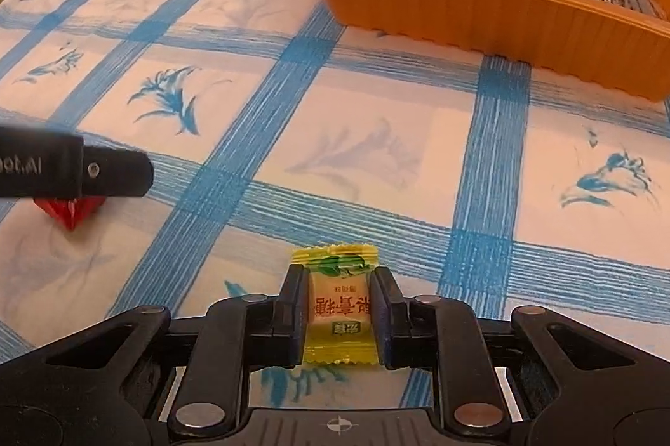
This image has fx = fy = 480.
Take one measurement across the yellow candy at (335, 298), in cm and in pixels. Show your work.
Real span ≈ 3.8 cm
Edge pixels: (335, 245), (337, 365)
Span in pixels = √((337 − 335)² + (365 − 245)²) = 120 px
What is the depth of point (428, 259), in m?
0.183
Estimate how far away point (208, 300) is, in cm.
17.5
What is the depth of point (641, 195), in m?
0.194
